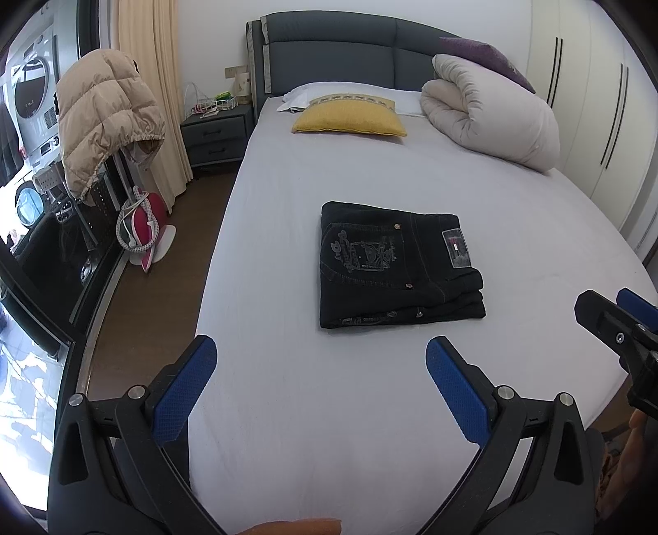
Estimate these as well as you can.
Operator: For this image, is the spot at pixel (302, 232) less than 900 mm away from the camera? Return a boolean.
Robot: true
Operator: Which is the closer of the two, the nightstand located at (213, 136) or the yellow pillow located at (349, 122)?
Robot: the yellow pillow
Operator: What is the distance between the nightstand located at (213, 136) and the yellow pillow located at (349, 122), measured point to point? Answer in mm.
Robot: roughly 1039 mm
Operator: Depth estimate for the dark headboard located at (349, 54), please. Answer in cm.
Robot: roughly 122.1 cm
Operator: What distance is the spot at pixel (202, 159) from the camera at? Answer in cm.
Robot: roughly 146.2 cm
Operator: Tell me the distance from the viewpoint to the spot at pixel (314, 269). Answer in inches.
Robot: roughly 12.4 in
